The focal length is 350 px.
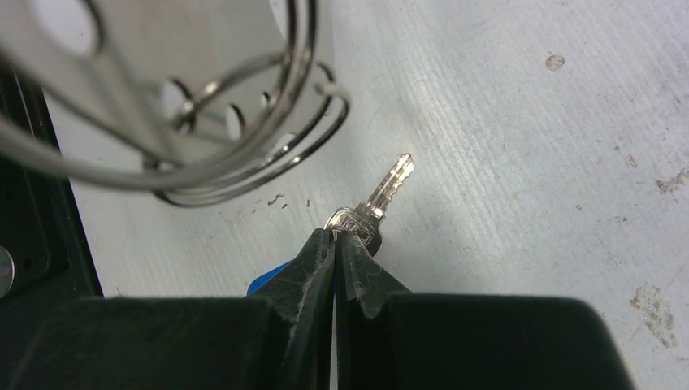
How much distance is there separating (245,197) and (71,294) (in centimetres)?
11.3

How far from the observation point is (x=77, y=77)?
0.197 m

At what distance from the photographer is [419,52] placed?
15.3 cm

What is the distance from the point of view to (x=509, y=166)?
14.1 centimetres

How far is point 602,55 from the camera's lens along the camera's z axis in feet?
0.448

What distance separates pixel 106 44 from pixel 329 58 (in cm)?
13.0

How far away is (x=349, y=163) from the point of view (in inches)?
6.16

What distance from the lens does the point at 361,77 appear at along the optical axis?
158 mm

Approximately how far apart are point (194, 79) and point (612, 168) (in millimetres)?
189

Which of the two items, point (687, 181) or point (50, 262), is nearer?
point (687, 181)

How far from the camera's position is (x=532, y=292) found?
0.446ft

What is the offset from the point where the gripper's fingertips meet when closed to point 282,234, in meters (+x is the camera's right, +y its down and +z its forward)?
(-0.024, 0.000, 0.012)

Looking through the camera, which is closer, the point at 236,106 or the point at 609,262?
the point at 609,262

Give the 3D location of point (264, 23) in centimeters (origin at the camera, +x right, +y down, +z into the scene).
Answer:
(-3.8, -8.4, 17.1)

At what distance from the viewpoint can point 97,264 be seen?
0.184 metres

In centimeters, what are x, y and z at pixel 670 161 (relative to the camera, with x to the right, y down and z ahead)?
(12.1, -1.2, 12.9)

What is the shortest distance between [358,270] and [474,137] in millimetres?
83

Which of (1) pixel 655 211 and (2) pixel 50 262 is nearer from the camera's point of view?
(1) pixel 655 211

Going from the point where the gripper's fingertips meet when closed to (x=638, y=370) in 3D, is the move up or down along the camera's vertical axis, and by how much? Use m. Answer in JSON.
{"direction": "down", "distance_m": 0.046}

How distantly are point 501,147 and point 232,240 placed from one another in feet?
0.413

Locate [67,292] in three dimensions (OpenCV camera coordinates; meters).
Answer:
(-0.147, 0.053, 0.186)

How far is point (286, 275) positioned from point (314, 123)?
8.7 centimetres

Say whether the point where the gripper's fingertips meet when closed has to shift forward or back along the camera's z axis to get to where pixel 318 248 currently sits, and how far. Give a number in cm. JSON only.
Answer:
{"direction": "back", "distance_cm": 3.1}

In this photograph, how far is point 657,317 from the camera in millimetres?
126

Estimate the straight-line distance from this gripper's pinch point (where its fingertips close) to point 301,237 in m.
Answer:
0.018
